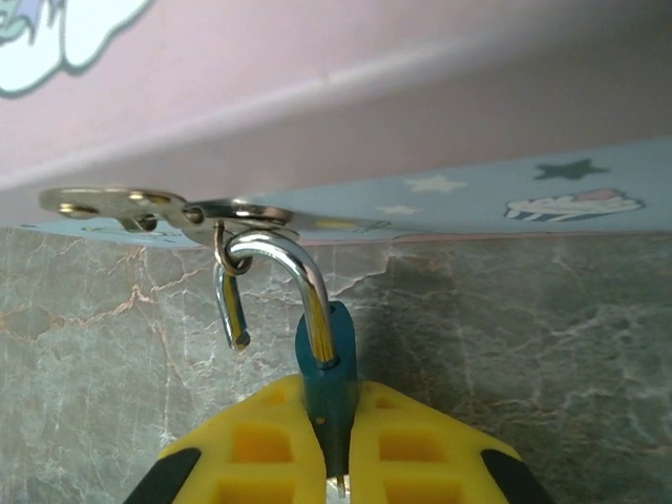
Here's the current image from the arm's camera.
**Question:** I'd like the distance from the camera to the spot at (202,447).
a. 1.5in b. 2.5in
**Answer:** b

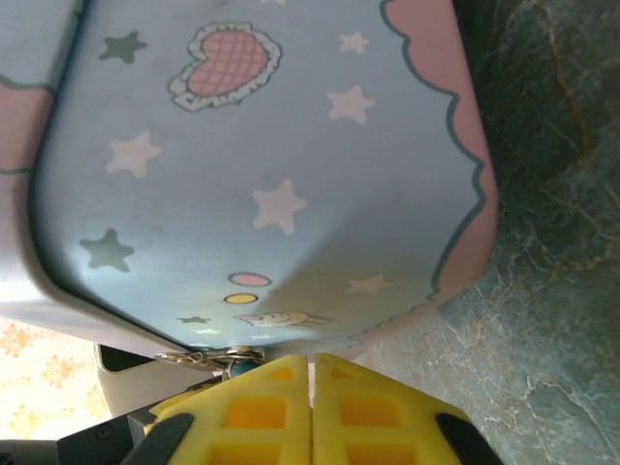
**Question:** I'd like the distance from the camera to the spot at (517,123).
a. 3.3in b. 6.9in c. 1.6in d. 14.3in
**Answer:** a

